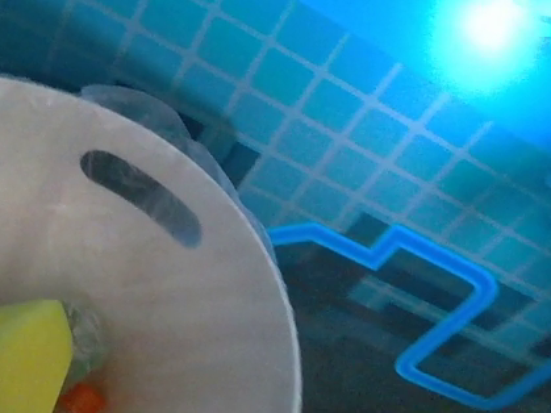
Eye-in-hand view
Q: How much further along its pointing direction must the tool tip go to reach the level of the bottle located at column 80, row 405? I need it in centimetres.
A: Ignoring sideways offset, the bottle located at column 80, row 405 is ahead of the fingertips along the gripper's pointing direction by 15.5 centimetres.
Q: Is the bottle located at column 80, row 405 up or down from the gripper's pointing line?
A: For pointing at the bottle located at column 80, row 405, the required vertical shift in the end effector's frame is down.
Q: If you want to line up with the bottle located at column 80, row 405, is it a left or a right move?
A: For alignment with the bottle located at column 80, row 405, the direction of travel is left.
